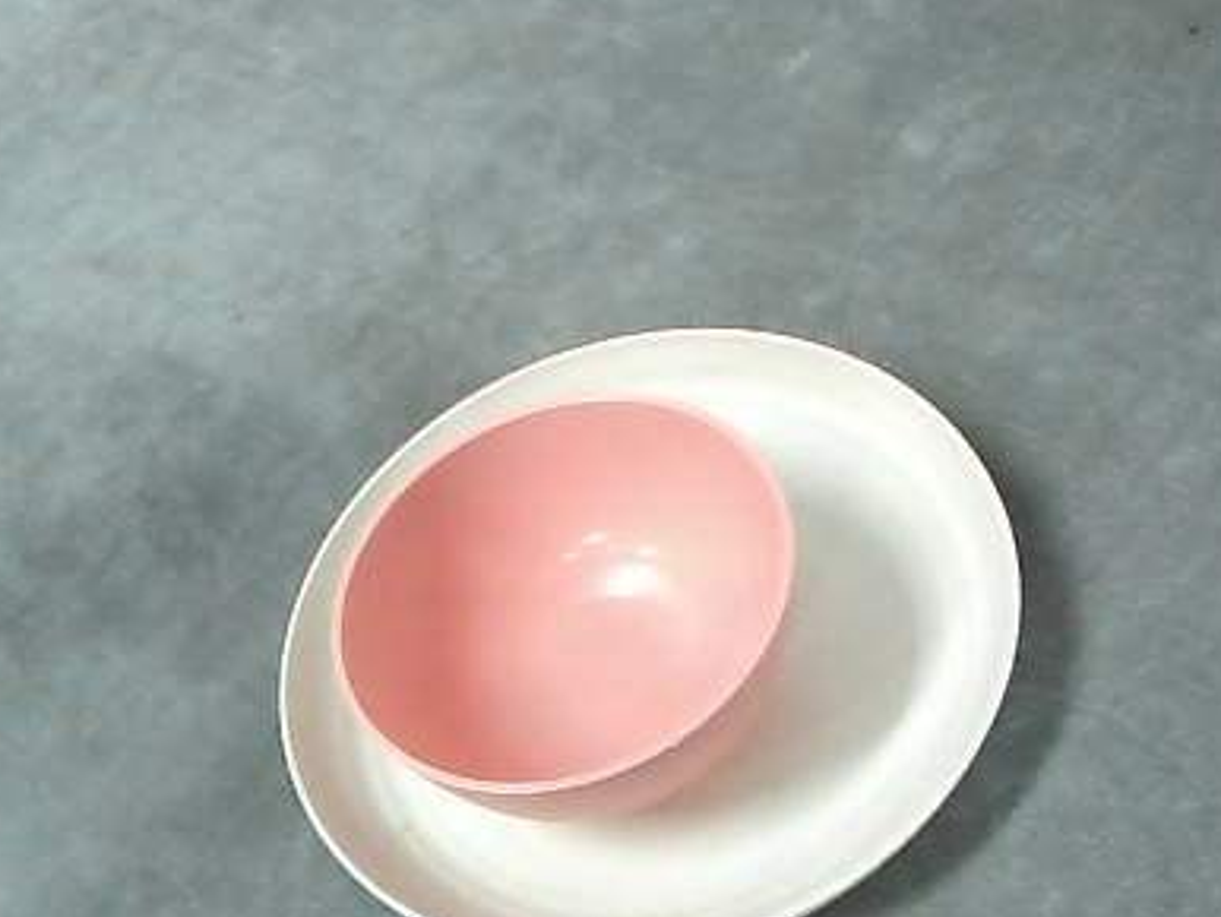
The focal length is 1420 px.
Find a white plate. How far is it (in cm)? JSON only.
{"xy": [903, 624], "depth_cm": 37.5}
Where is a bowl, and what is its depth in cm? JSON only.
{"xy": [564, 599], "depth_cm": 40.8}
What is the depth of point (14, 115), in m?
0.674
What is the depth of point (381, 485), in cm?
45.5
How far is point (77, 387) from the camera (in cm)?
55.4
